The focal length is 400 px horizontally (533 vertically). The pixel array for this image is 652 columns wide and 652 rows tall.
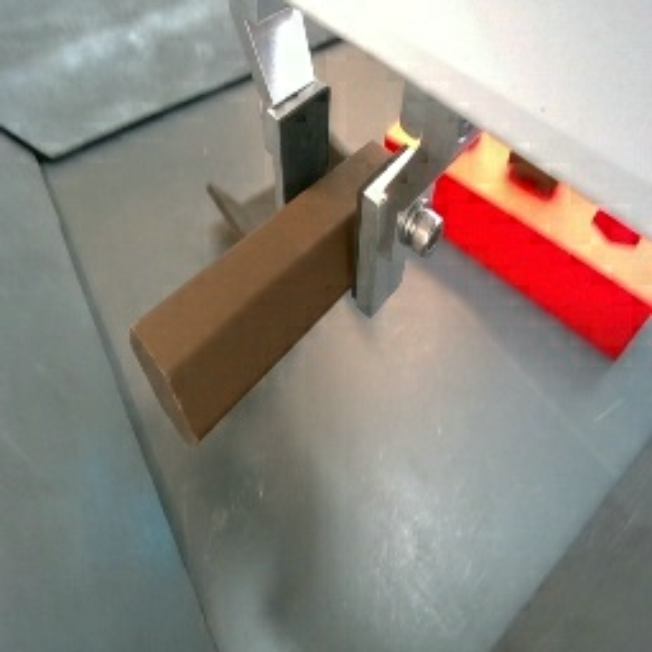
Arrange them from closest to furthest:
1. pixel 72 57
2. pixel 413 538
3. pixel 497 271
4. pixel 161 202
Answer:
pixel 413 538 → pixel 497 271 → pixel 161 202 → pixel 72 57

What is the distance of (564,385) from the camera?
0.292 m

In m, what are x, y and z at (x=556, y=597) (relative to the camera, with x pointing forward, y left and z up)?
(0.213, -0.129, -0.110)

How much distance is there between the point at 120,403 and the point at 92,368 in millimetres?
30

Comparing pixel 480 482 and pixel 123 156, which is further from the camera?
pixel 123 156

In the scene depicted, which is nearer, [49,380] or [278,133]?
[278,133]

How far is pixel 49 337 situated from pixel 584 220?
398 mm

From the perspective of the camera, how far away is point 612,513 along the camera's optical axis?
235 mm

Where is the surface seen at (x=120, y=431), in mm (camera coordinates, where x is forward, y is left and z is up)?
(259, 130, -52)

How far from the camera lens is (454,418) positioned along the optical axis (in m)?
0.280

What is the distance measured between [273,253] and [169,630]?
0.170 meters

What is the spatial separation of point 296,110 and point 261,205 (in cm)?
26.1

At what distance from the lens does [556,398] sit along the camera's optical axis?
0.943ft

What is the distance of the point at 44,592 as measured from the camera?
0.176m

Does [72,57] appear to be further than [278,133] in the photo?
Yes

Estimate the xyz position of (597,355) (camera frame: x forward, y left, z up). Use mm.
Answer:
(305, -215, -17)

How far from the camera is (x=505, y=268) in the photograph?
335 millimetres

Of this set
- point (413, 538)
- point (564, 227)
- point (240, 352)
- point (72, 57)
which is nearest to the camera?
point (240, 352)

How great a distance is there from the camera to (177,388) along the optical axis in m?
0.097

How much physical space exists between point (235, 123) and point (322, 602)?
0.390 metres

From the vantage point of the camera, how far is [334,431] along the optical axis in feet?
0.907

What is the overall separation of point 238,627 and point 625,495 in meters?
0.238

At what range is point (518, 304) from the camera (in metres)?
0.329
